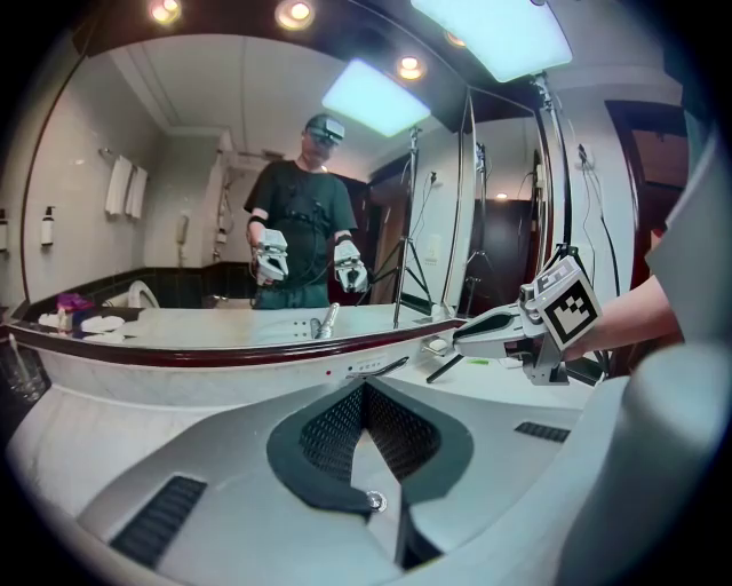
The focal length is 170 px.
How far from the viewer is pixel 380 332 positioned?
0.412 meters

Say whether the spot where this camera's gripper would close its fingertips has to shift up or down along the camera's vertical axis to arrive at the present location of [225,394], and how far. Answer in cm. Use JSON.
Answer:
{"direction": "down", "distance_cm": 14.0}

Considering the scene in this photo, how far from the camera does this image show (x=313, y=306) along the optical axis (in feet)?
2.939

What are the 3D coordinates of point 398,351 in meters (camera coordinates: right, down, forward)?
(0.097, 0.170, 0.450)

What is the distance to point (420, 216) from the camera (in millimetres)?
1060

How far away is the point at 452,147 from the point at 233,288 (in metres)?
2.555

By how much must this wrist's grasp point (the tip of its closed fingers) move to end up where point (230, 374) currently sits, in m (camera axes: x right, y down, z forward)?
(-0.242, 0.096, 0.131)

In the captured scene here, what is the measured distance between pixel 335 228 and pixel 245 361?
77.5cm

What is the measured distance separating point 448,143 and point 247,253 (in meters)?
2.246

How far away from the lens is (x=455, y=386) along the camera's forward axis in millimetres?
411

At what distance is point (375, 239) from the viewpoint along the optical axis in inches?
84.97

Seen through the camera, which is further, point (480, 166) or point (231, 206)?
point (231, 206)

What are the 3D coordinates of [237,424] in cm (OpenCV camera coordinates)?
(-21.6, 23.1, 21.1)

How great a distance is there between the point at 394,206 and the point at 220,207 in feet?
6.479

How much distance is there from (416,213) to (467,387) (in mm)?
1043

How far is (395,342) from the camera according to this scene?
16.93 inches

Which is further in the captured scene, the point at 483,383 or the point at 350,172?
the point at 350,172

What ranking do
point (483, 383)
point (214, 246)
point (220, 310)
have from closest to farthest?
point (483, 383) → point (220, 310) → point (214, 246)

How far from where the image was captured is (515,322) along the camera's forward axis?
0.182 metres

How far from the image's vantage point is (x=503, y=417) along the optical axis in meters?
0.288

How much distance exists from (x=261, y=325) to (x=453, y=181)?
1.283m

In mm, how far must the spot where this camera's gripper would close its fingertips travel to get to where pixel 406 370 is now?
428

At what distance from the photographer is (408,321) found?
2.814 ft

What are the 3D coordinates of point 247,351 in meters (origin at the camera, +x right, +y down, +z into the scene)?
(-0.199, 0.107, 0.255)

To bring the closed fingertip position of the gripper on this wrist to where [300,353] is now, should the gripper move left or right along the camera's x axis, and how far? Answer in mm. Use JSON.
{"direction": "left", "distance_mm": 126}

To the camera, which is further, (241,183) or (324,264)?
(241,183)

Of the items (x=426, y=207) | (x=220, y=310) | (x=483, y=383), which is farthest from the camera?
(x=426, y=207)
